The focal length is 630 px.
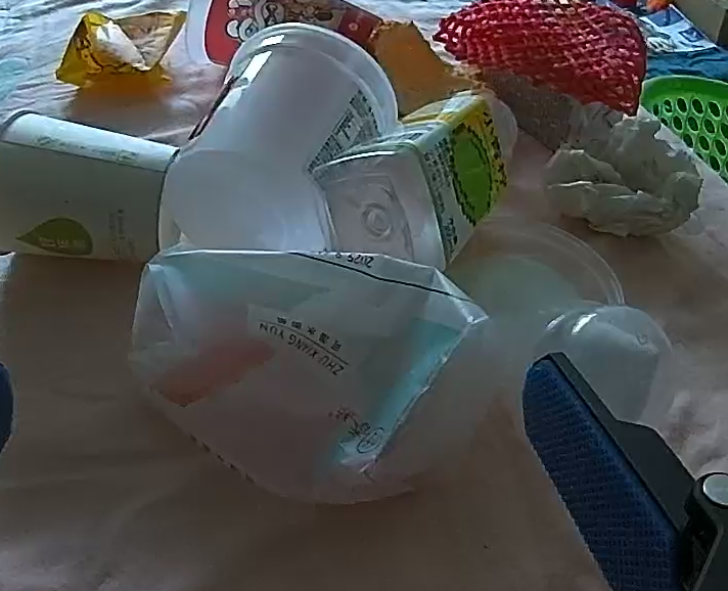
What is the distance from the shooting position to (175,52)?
43.4cm

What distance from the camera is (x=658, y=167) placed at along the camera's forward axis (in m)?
0.320

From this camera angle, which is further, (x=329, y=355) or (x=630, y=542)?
(x=329, y=355)

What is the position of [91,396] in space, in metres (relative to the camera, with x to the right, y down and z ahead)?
(-0.105, 0.043, 0.230)

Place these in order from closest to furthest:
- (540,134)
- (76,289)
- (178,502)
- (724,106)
1. (178,502)
2. (76,289)
3. (540,134)
4. (724,106)

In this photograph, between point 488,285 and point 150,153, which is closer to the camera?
point 150,153

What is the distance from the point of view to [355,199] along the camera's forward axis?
234mm

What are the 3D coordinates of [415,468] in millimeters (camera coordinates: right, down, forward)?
(16, 52, 183)

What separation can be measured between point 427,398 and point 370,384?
19mm

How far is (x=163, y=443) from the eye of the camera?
22.2cm

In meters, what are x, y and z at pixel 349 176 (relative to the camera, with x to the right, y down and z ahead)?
(-0.005, -0.044, 0.231)

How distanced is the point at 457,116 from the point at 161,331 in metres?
0.156

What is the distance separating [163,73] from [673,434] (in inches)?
14.82

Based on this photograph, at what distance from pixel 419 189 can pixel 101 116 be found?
245 millimetres

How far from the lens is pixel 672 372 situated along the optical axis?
0.269 metres

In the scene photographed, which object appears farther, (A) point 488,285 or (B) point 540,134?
(B) point 540,134

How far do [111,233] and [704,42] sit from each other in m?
1.621

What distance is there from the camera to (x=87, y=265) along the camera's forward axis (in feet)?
0.912

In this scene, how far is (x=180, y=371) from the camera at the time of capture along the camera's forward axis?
0.212 m

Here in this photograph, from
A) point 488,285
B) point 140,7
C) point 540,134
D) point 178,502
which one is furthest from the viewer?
point 140,7

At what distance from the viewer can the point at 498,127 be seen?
332 mm

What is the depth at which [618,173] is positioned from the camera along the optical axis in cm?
32.8

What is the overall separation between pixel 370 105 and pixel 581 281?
13.5cm
